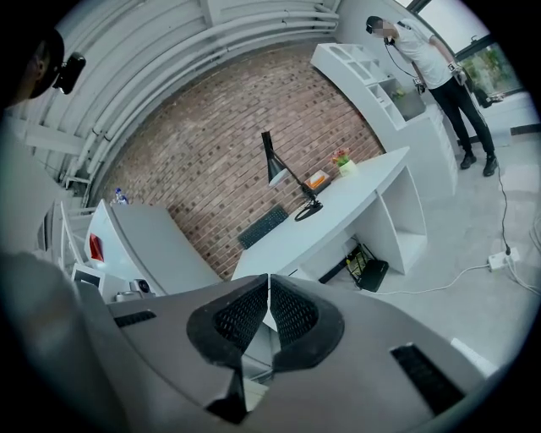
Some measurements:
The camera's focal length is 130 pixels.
Question: distance the lamp located at [274, 167] and the point at [221, 248]
Answer: About 30.8in

Question: distance the point at [354, 295] and the point at [278, 106]
Answer: About 53.8in

Question: distance the point at [343, 224] and the point at [283, 243]
Answer: About 11.9in

Question: distance the point at [304, 202] and the point at [374, 295]
Answer: About 34.9in

